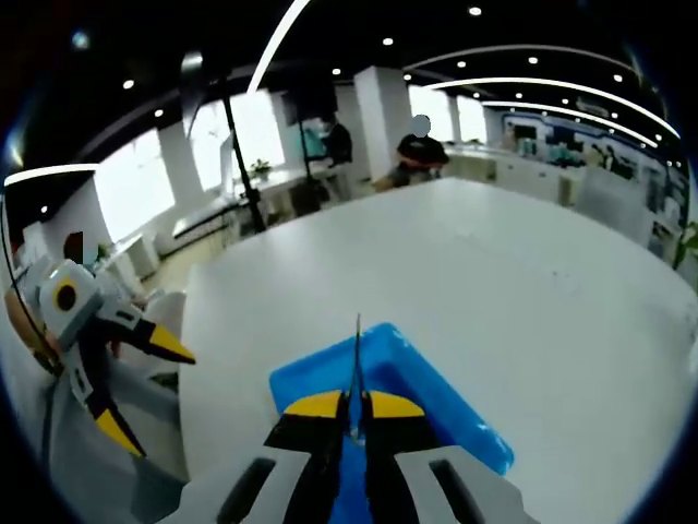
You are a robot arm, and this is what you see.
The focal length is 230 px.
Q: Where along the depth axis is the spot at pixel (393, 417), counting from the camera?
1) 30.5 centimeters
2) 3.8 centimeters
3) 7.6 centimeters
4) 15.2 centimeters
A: 3
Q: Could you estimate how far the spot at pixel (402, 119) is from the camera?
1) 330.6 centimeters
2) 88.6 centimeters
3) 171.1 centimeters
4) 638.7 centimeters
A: 1
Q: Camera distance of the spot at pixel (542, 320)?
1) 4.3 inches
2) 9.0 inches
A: 2
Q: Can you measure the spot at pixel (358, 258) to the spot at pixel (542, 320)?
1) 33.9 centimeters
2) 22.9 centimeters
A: 1
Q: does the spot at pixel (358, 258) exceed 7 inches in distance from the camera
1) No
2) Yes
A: 2
